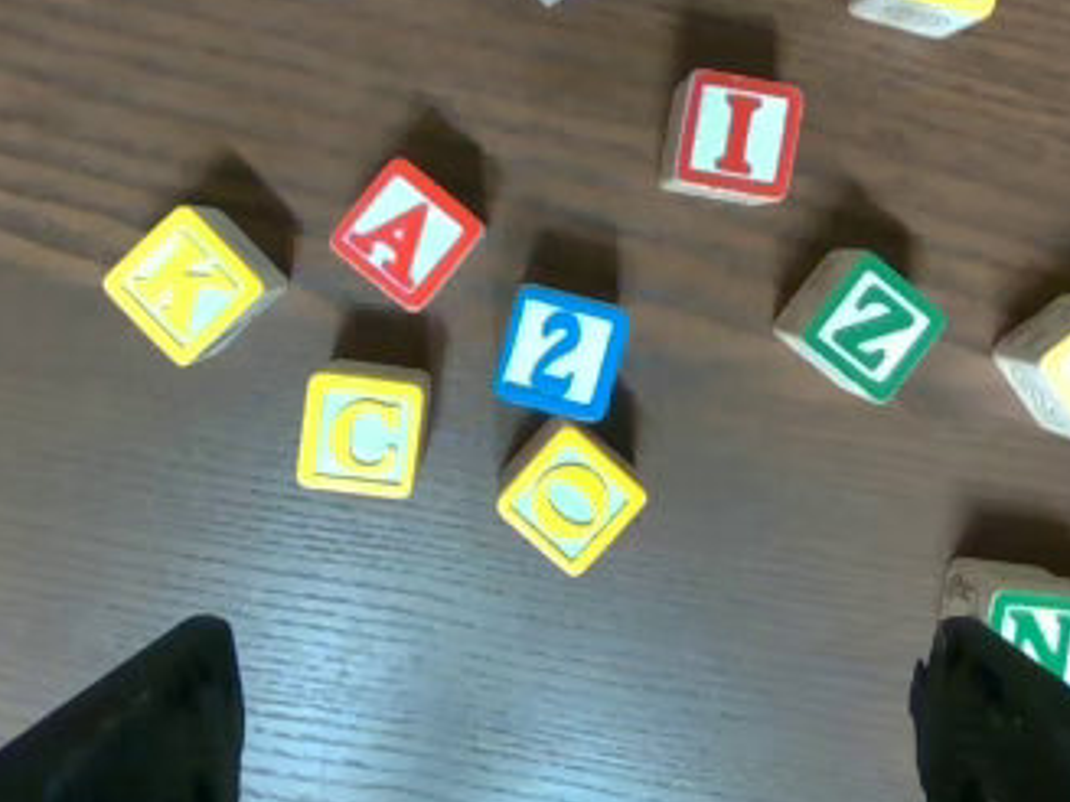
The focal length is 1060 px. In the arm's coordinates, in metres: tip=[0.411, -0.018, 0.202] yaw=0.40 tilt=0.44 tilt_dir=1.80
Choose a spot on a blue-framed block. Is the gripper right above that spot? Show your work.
Blue-framed block: at (539, 399)
Where the gripper would land: (511, 406)
Offset right in the image ≈ 0.006 m
Offset up in the image ≈ 0.005 m
Image right, in the arm's axes = (cos(yaw), sin(yaw)) = (cos(0.40), sin(0.40)) = (0.921, 0.389)
Image up, in the arm's axes = (-sin(yaw), cos(yaw)) = (-0.389, 0.921)
Move = offset right × image right + offset up × image up = 0.006 × (0.921, 0.389) + 0.005 × (-0.389, 0.921) = (0.004, 0.007) m
Goal = tip + move = (0.411, -0.018) + (0.004, 0.007) = (0.415, -0.011) m
Distance to move = √(0.004² + 0.007²) = 0.008 m
Lined up (within 0.02 m)? 0.008 < 0.02, so yes
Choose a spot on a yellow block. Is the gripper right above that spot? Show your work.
Yellow block: at (575, 493)
Where the gripper would land: (511, 406)
Offset right in the image ≈ 0.016 m
Offset up in the image ≈ -0.020 m
Image right, in the arm's axes = (cos(yaw), sin(yaw)) = (cos(0.40), sin(0.40)) = (0.921, 0.389)
Image up, in the arm's axes = (-sin(yaw), cos(yaw)) = (-0.389, 0.921)
Move = offset right × image right + offset up × image up = 0.016 × (0.921, 0.389) + (-0.020) × (-0.389, 0.921) = (0.023, -0.012) m
Goal = tip + move = (0.411, -0.018) + (0.023, -0.012) = (0.434, -0.030) m
Distance to move = √(0.023² + (-0.012)²) = 0.026 m
Lined up (within 0.02 m)? 0.026 ≥ 0.02, so no
